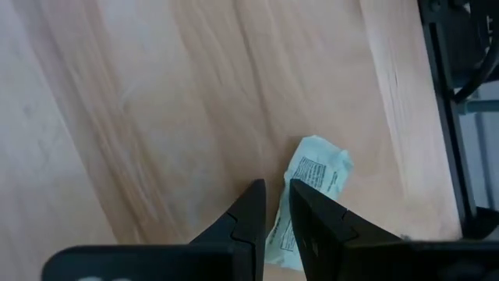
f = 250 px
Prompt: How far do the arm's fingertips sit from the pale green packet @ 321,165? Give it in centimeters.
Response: ~2.2 centimeters

